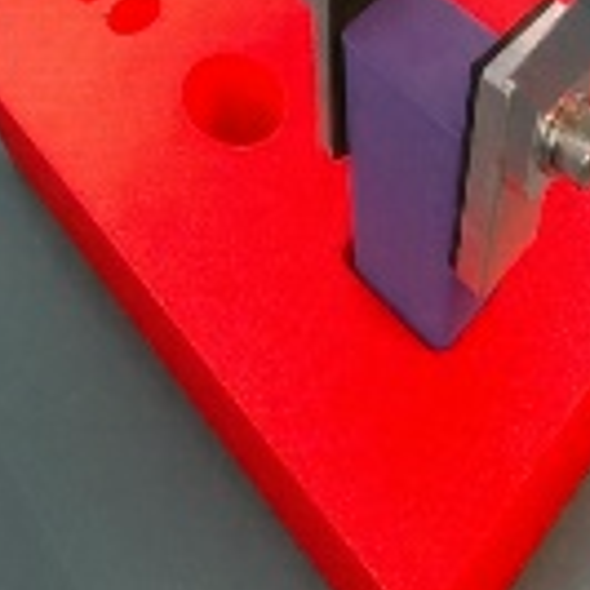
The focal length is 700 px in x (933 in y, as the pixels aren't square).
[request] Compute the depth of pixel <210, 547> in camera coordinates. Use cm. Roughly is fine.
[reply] 20 cm
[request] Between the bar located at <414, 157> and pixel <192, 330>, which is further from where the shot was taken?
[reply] pixel <192, 330>
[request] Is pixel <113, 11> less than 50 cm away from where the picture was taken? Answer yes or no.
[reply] yes
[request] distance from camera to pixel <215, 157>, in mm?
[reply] 202 mm
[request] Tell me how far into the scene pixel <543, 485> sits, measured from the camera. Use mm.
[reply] 154 mm
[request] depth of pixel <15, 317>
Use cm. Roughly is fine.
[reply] 26 cm
